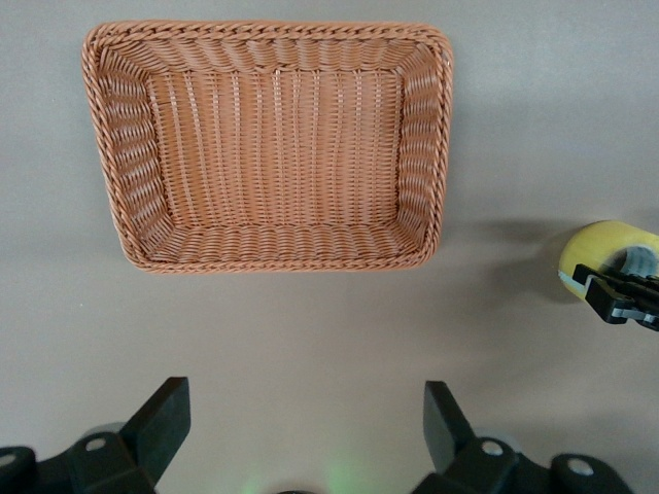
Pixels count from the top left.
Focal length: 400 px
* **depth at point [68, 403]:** 57 centimetres
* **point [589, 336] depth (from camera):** 57 centimetres
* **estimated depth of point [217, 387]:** 57 centimetres
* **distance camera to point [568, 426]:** 63 centimetres
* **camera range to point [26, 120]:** 43 centimetres
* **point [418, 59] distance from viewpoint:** 39 centimetres
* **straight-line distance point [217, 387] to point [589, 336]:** 54 centimetres
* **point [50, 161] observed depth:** 45 centimetres
